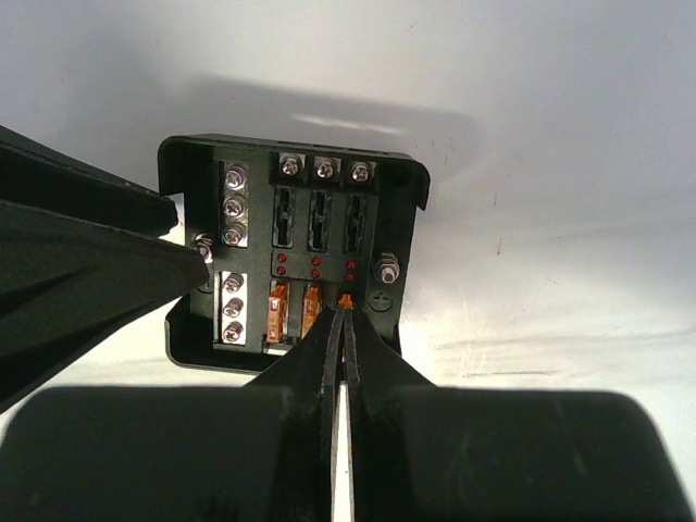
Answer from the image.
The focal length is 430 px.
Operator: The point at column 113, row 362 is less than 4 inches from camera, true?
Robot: No
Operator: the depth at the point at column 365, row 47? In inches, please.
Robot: 5.9 inches
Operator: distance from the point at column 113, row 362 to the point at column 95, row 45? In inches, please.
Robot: 5.3 inches
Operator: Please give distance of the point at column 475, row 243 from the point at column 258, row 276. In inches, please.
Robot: 3.4 inches
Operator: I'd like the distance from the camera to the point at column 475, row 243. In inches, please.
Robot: 6.8 inches
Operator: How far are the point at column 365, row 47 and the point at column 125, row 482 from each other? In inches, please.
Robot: 6.0 inches
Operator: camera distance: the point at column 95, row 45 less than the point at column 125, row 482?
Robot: No
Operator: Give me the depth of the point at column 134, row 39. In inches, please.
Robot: 5.9 inches
